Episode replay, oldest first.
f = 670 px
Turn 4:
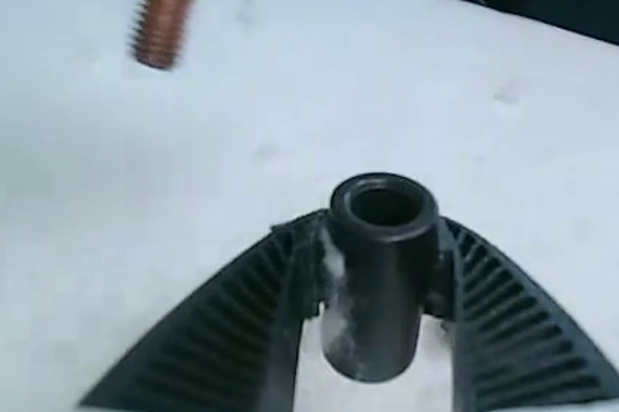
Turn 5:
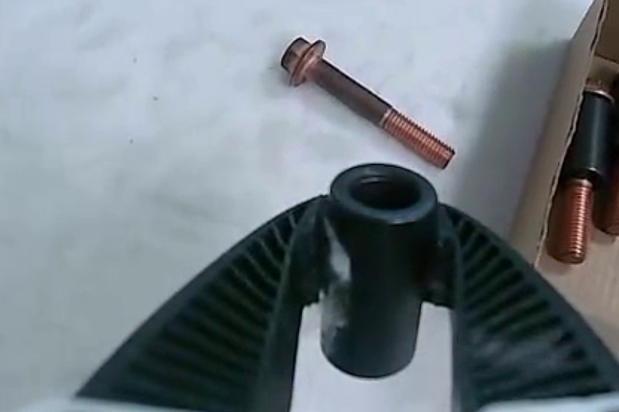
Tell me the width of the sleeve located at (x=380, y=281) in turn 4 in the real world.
2.0 cm, roughly.
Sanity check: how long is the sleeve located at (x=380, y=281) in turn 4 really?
I'd guess 4.1 cm.
